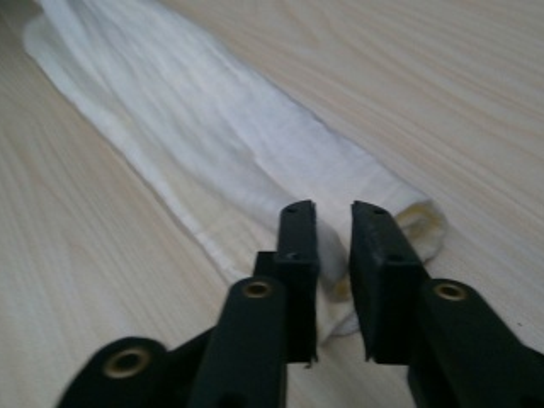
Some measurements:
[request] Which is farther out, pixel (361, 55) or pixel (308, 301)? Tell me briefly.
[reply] Pixel (361, 55) sits farther back.
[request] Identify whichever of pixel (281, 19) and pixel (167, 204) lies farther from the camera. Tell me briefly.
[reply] pixel (281, 19)
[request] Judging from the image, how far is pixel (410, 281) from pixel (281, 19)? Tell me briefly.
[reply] Approximately 8.6 inches.
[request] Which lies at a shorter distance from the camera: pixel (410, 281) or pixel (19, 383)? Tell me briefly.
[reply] It looks like pixel (410, 281) is nearer.
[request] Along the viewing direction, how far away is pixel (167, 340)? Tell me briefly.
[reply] Close to 5.7 inches.
